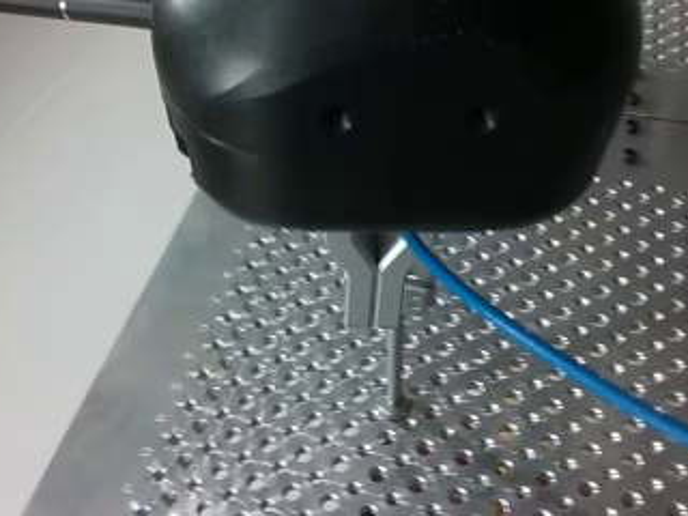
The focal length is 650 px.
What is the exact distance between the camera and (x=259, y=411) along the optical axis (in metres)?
0.357

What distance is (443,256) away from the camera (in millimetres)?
413

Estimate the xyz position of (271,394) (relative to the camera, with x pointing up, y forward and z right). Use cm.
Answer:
(-7.6, 36.2, -4.0)

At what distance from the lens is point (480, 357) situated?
371 mm

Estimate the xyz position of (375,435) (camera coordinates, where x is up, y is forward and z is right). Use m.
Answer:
(-0.094, 0.343, 0.016)

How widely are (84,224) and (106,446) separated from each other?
18.9cm

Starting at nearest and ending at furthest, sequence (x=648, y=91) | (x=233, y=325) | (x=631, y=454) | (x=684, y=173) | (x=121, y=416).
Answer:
(x=631, y=454) < (x=121, y=416) < (x=233, y=325) < (x=684, y=173) < (x=648, y=91)

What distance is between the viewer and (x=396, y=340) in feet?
0.971

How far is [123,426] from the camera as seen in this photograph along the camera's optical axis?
356 millimetres

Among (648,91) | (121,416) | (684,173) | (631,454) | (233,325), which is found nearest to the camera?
(631,454)

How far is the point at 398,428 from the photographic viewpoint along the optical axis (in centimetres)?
34.4

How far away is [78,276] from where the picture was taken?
446mm

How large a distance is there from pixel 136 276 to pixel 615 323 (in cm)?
30.2

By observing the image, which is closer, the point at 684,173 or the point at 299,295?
the point at 299,295

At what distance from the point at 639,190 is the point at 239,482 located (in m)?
0.310

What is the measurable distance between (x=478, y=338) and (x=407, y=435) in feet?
0.236

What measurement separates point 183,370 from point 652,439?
9.97 inches

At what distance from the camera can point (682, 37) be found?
0.525 meters

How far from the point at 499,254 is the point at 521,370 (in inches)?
3.17

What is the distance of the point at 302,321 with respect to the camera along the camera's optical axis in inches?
15.32

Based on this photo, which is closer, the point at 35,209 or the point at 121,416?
the point at 121,416

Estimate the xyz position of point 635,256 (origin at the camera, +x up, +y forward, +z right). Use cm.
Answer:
(0.0, 40.1, 17.6)

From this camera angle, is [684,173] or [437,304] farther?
[684,173]
